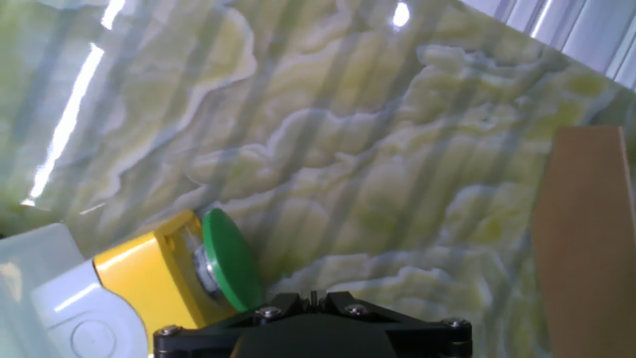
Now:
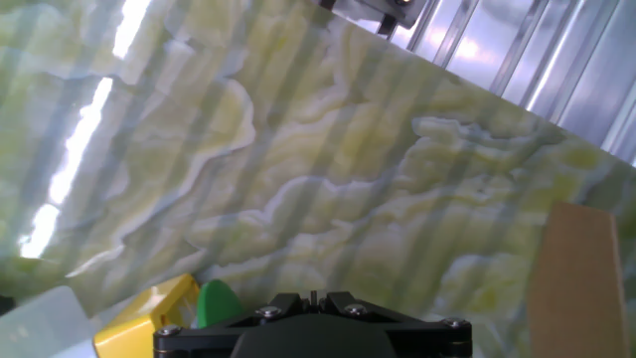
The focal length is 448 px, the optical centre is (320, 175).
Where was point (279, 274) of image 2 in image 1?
[282, 210]
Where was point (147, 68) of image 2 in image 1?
out of view
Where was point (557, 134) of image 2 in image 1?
[561, 61]
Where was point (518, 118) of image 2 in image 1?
[522, 45]
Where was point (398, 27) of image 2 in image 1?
out of view
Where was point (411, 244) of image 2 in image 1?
[416, 175]
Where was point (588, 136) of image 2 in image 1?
[592, 63]
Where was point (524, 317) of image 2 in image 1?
[529, 247]
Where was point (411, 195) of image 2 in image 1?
[416, 126]
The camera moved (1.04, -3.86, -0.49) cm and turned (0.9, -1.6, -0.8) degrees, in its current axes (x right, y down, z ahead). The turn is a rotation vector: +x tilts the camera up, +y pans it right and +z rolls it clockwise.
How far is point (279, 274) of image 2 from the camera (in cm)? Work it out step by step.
Same point in image 1: (282, 210)
Lens distortion: small
With the camera's turn undone = (282, 210) rotated by (-0.9, 1.6, 0.8) degrees = (294, 217)
Shift in y = 217 - 274 = -57 px
Pixels from centre = 217 - 175 = 42 px
Depth = (focal length · move down - pixels from centre · move ahead) / shift = (448 · (-3.86) - 42 · (-0.49)) / (-57) = (-1729.28 - (-20.58)) / (-57) = -1708.7 / (-57) = 30.0 cm
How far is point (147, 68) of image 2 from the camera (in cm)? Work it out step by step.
Same point in image 1: out of view, so can't triangulate
Estimated depth ≈ 28.5 cm
